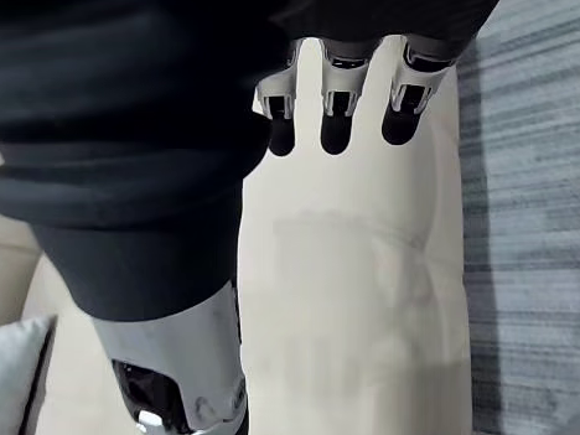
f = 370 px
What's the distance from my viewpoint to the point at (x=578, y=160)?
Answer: 539 millimeters
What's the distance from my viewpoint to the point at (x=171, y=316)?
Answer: 61 millimeters
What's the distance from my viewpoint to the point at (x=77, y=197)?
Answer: 51 millimeters
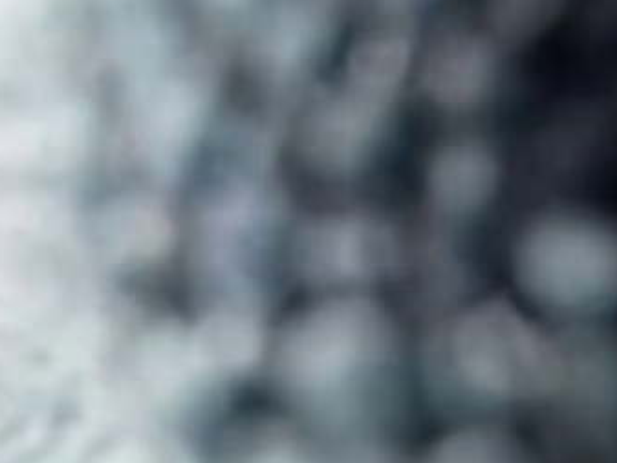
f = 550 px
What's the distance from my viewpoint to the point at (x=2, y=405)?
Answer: 78 millimeters
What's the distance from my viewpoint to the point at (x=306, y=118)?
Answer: 63 millimeters
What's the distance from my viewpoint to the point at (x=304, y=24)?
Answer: 63 millimeters
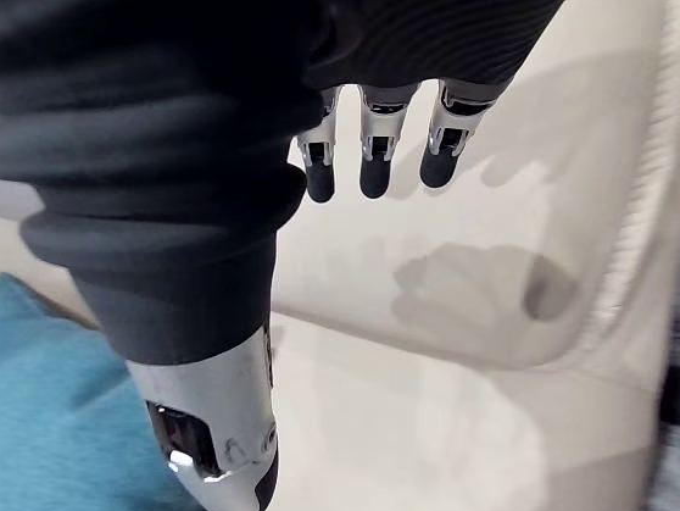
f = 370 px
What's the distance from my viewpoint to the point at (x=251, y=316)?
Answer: 69 millimeters
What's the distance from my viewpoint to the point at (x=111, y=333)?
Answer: 63 millimeters
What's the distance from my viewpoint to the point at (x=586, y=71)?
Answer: 168 millimeters
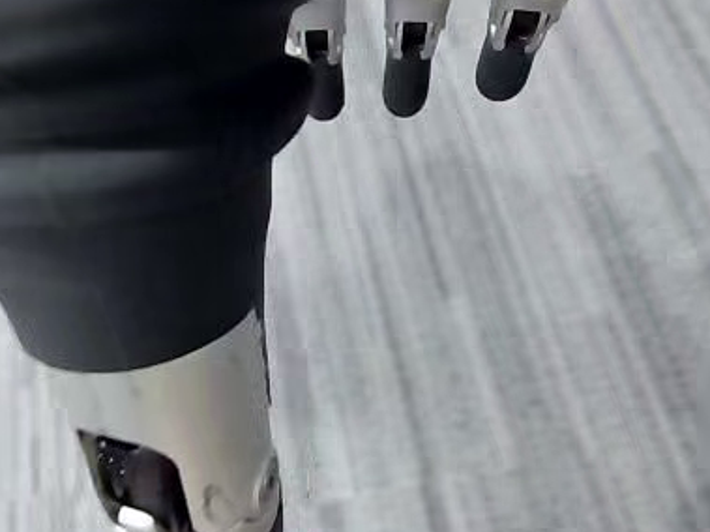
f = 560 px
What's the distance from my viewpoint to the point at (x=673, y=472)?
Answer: 484 millimeters
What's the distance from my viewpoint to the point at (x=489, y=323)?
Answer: 567 millimeters
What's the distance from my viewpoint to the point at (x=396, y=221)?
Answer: 634 millimeters
